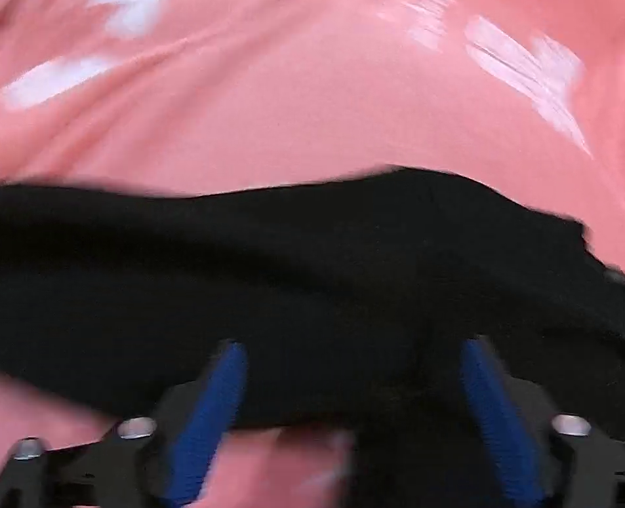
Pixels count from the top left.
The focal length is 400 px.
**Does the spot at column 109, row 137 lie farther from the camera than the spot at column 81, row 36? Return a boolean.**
False

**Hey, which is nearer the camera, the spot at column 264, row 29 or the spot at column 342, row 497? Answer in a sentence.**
Between the spot at column 264, row 29 and the spot at column 342, row 497, the one closer to the camera is the spot at column 342, row 497.

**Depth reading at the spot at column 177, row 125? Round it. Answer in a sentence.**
Seen from the camera, the spot at column 177, row 125 lies at a depth of 23 cm.

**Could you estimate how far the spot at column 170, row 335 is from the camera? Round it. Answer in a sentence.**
The spot at column 170, row 335 has a depth from the camera of 15 cm.

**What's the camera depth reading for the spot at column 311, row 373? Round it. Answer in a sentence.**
The camera is separated from the spot at column 311, row 373 by 14 cm.

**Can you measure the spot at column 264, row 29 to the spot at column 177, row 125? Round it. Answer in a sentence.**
The actual distance between the spot at column 264, row 29 and the spot at column 177, row 125 is close to 17 cm.

